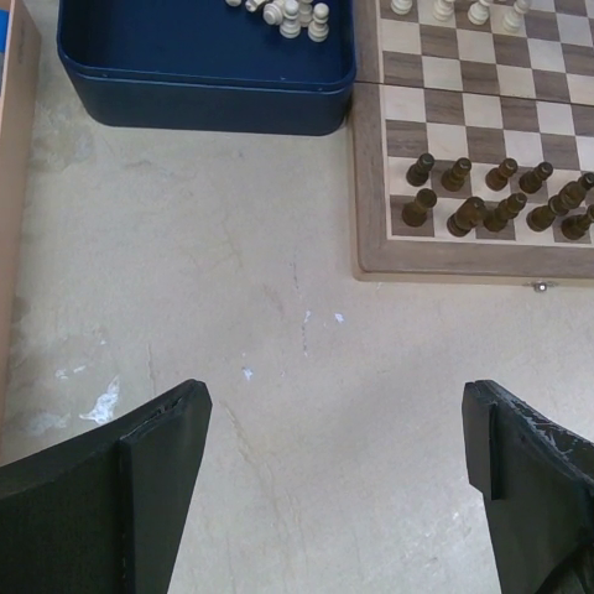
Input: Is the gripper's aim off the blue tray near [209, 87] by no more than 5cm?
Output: Nope
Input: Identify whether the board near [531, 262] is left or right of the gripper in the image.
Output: right
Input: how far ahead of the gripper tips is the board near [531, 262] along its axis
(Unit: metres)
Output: 0.196
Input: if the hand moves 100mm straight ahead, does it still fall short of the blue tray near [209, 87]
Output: Yep
